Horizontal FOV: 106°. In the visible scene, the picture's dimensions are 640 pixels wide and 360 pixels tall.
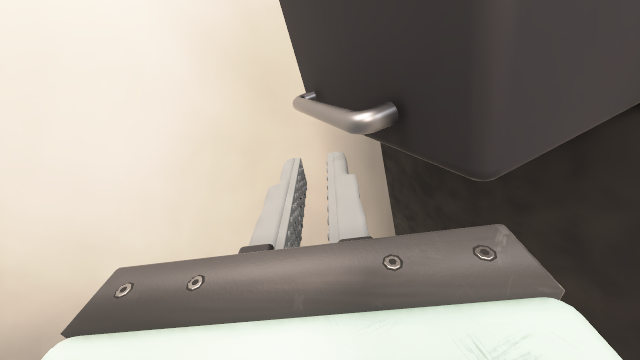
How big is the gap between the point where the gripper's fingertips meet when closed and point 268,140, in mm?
360

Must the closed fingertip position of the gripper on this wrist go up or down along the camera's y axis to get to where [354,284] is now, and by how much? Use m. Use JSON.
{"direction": "down", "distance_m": 0.031}

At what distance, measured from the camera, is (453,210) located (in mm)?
287

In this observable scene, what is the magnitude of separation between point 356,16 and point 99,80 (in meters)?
0.43

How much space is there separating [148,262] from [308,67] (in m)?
0.51

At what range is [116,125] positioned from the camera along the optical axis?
393mm

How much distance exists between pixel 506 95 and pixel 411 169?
0.848 ft

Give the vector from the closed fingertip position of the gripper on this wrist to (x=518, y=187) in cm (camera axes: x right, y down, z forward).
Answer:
(16.7, 1.3, 4.8)

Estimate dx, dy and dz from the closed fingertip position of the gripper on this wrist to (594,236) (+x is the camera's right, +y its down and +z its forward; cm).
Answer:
(18.9, 4.6, 1.2)

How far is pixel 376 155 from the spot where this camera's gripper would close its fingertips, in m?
0.47

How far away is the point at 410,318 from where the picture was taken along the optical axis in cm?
4.6

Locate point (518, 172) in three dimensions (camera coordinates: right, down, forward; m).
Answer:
(0.160, -0.006, 0.195)

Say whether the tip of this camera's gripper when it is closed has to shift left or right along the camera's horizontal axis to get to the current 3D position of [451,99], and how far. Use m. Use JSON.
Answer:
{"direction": "right", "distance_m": 0.053}

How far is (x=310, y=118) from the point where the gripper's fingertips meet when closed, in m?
0.37

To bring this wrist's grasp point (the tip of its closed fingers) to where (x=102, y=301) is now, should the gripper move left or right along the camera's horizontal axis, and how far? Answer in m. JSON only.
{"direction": "left", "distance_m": 0.055}

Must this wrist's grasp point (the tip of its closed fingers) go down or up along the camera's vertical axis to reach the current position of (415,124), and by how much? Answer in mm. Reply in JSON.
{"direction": "up", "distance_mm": 20}

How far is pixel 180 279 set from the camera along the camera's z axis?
0.212ft

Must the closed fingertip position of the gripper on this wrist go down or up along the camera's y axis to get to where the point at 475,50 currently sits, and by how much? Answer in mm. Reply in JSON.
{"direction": "up", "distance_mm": 35}

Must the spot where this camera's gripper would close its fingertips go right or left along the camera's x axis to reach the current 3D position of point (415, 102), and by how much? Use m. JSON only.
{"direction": "right", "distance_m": 0.047}

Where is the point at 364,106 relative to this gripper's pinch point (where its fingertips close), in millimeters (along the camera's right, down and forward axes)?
(31, -41, 6)
